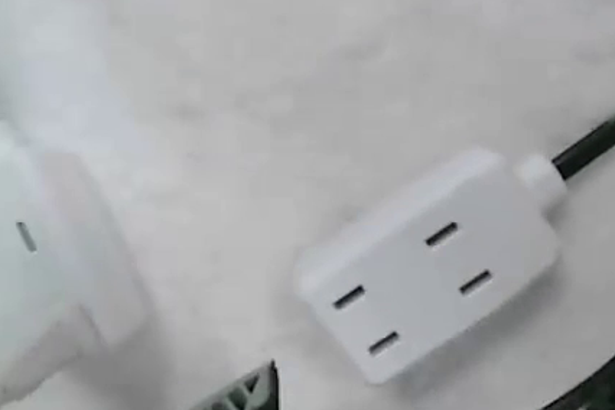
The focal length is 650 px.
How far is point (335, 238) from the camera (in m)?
0.132
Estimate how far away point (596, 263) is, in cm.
13.1
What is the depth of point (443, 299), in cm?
12.7
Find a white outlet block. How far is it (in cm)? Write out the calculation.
Pixel: (432, 262)
Opposite edges: (326, 331), (560, 177)
Size in the image = √((560 − 326)² + (331 − 177)²) = 280 px
Actual size ≈ 5.3 cm
Distance from the camera = focal length × actual size ÷ size in the image = 650 × 5.3 ÷ 280 = 12.3 cm
